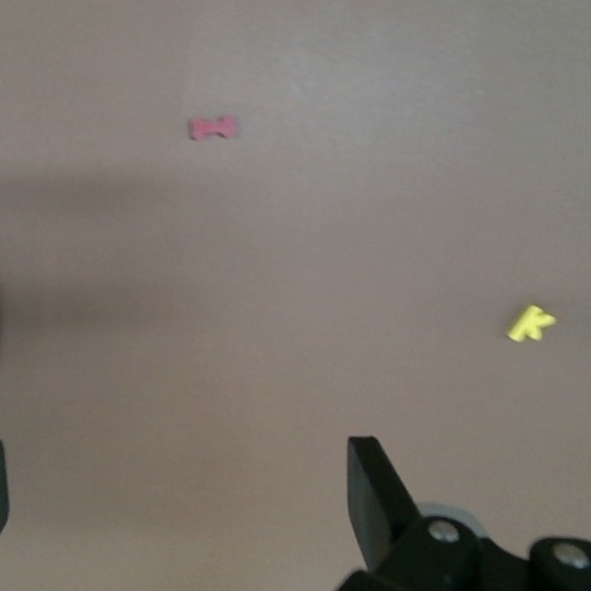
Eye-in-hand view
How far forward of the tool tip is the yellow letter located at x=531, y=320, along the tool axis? About 305 mm.
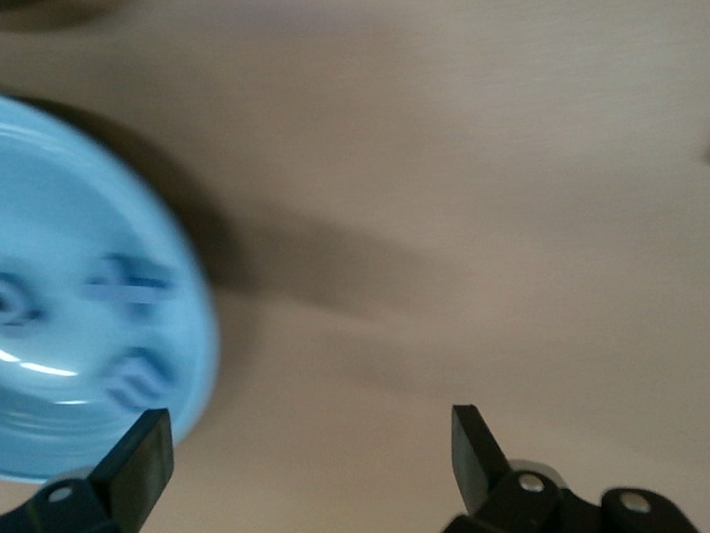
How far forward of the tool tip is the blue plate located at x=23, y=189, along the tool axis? About 54 mm.
